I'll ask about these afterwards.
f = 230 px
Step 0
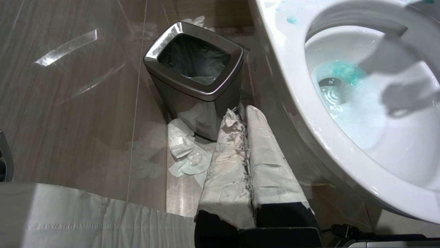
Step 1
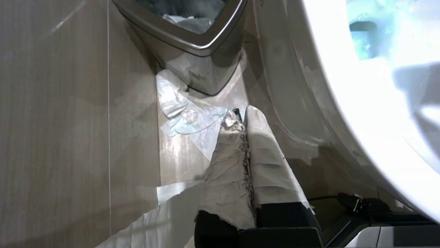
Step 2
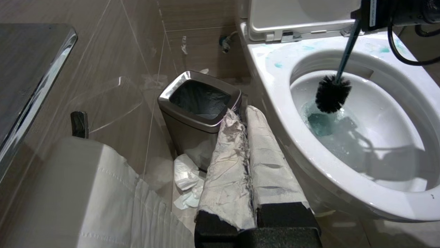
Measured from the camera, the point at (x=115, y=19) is 50.0 centimetres away.
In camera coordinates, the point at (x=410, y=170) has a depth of 48.0 centimetres.
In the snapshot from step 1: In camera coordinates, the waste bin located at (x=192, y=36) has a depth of 41.5 centimetres.
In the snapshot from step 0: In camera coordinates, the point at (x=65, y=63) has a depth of 32.4 centimetres.
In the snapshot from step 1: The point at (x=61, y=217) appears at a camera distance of 29.0 centimetres.
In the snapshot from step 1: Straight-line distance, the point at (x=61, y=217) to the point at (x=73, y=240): 4.0 centimetres.
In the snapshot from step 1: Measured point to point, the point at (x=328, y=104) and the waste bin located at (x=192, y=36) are 26.1 centimetres apart.
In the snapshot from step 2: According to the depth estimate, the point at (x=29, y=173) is 24.8 centimetres from the camera.
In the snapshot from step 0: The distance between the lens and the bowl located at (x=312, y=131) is 36.1 centimetres.
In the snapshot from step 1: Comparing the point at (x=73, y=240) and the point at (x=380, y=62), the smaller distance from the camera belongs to the point at (x=73, y=240).
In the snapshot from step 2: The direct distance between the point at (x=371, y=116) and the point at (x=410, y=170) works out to 18.0 centimetres.
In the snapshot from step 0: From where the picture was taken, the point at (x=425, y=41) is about 47.6 centimetres away.
